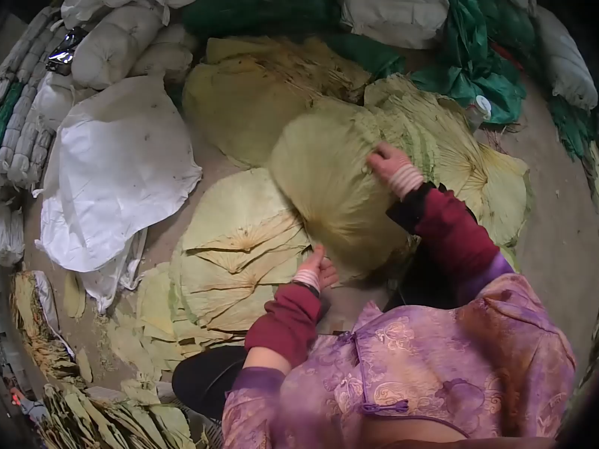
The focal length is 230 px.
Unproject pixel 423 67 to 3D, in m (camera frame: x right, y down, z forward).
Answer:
(0.566, -0.684, 0.734)

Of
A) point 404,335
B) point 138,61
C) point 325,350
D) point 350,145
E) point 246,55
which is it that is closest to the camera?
point 404,335

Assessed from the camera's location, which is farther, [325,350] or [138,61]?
[138,61]

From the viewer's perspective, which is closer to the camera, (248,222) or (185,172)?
(248,222)

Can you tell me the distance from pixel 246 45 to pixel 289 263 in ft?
2.559

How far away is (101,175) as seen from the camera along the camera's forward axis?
28.59 inches

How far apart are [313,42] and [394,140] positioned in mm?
589

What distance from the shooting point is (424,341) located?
20.8 centimetres

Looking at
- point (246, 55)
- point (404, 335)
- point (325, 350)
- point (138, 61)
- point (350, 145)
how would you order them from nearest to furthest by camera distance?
point (404, 335)
point (325, 350)
point (350, 145)
point (246, 55)
point (138, 61)

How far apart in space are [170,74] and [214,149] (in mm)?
532

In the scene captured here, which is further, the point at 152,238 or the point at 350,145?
the point at 152,238

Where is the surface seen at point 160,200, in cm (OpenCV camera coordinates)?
(-51.8, -9.2, 75.2)

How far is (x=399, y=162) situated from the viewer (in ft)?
1.195

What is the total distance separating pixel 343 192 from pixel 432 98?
563 millimetres

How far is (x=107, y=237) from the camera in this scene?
29.21 inches

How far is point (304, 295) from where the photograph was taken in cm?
43.0

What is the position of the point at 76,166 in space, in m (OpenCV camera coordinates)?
(-1.053, -0.277, 0.677)

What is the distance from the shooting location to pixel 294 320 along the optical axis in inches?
15.34

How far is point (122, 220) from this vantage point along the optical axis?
0.765m

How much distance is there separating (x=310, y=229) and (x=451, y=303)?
17.93 inches

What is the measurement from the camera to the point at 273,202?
2.400 ft

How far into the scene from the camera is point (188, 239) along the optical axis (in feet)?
2.370

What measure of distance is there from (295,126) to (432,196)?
0.392m
